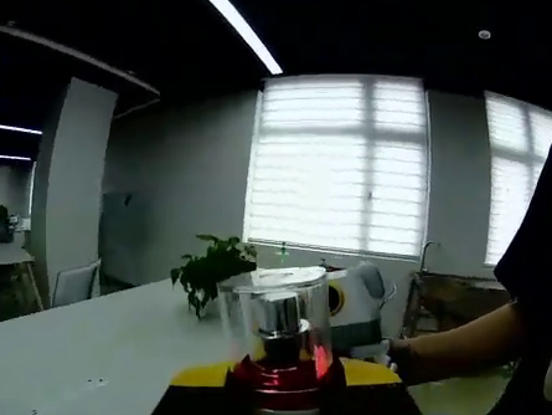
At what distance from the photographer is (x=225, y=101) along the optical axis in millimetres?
2901

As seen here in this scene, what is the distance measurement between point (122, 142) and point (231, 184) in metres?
2.158

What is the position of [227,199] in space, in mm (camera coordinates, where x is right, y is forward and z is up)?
(-517, 2779, 92)

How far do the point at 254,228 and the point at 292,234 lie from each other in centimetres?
40.6

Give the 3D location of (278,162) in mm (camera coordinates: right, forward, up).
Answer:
(24, 2678, 468)

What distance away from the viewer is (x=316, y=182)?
8.303ft

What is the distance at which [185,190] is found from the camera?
2.964 metres

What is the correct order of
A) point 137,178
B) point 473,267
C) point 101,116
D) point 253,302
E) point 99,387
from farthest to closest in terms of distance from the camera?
point 137,178 > point 101,116 > point 473,267 > point 99,387 > point 253,302

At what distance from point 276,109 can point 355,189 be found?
47.53 inches

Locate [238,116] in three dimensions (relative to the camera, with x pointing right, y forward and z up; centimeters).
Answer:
(-42.0, 282.4, 103.7)

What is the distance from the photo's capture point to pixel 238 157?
109.46 inches

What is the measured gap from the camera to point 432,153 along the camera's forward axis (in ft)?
6.986

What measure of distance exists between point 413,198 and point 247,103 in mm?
2013

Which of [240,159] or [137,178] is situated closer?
[240,159]

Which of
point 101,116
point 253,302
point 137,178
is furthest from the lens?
point 137,178

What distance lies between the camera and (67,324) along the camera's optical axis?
68.0 centimetres

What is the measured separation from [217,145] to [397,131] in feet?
6.293

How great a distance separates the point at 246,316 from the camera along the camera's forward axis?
0.251ft

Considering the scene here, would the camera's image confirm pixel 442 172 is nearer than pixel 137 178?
Yes

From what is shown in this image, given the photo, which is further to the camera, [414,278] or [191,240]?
[191,240]

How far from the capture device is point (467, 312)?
162.0cm

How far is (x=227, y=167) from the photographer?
9.223 ft

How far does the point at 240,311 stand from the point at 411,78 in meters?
2.930
